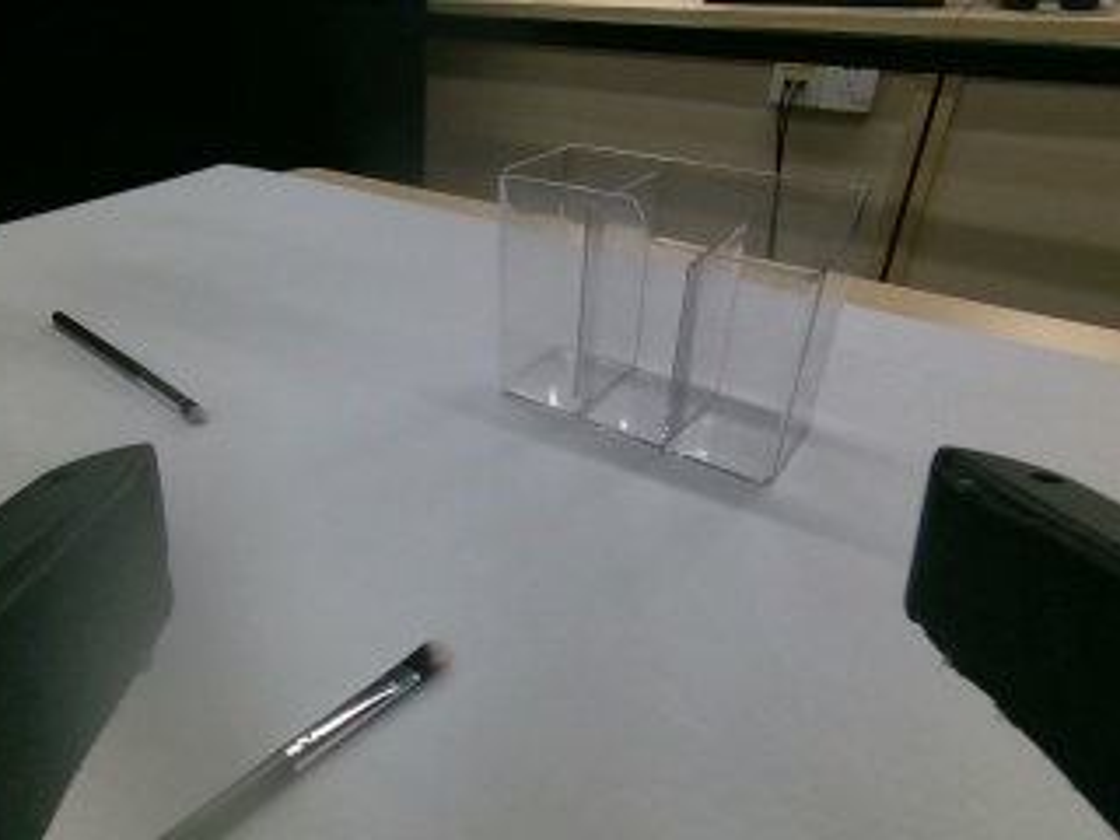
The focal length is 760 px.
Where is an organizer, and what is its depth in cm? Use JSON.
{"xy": [673, 292], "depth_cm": 27.4}
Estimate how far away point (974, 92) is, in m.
1.242
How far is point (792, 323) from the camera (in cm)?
25.4
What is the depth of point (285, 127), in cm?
126.4
